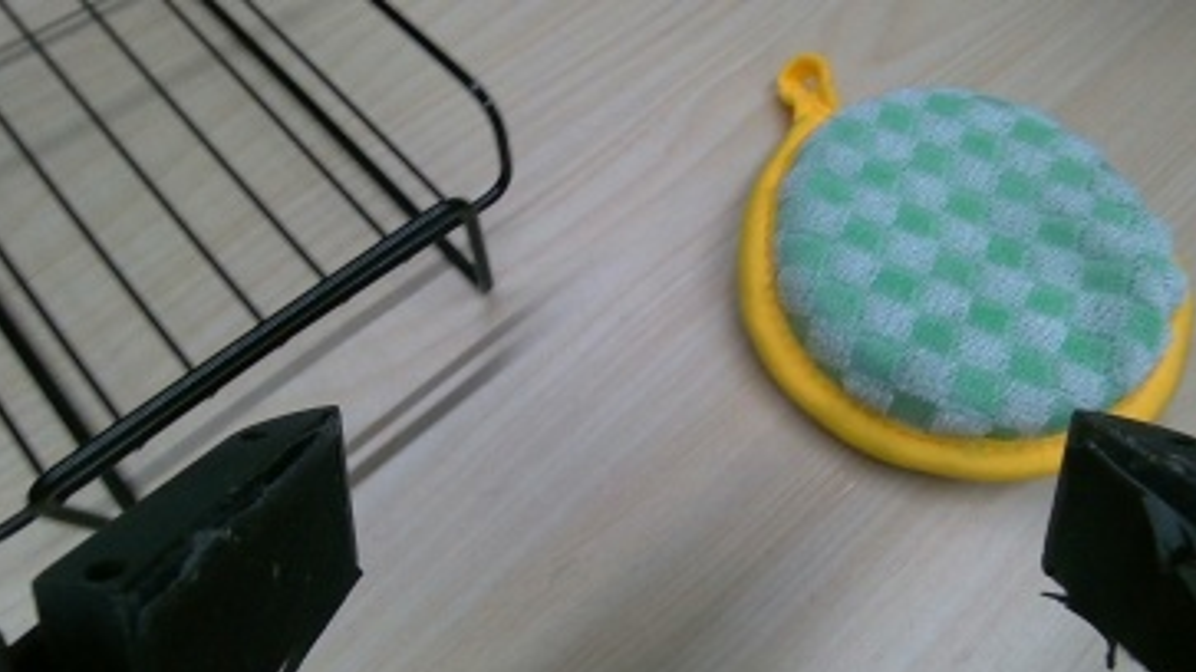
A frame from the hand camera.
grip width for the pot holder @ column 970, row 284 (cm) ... 12.0
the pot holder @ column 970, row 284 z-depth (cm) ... 18.1
